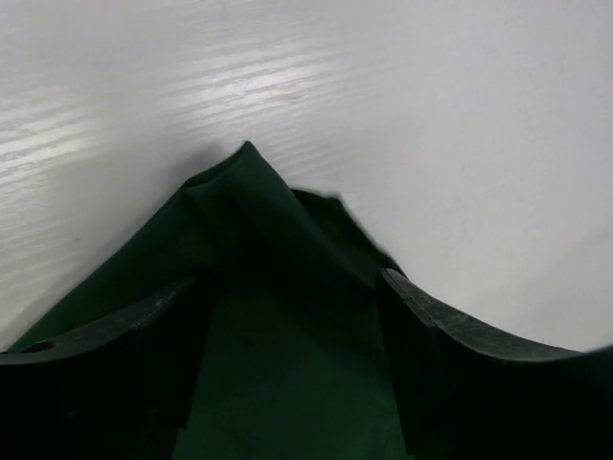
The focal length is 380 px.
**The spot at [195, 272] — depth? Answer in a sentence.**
Relative to the camera, the spot at [195, 272] sits at a depth of 15.0 centimetres.

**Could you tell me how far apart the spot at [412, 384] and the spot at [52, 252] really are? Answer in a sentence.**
The real-world distance between the spot at [412, 384] and the spot at [52, 252] is approximately 12.7 centimetres.

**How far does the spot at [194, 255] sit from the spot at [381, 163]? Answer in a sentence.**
The spot at [381, 163] and the spot at [194, 255] sit about 9.5 centimetres from each other.

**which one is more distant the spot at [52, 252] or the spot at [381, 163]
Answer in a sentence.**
Measured from the camera, the farther of the spot at [52, 252] and the spot at [381, 163] is the spot at [381, 163].

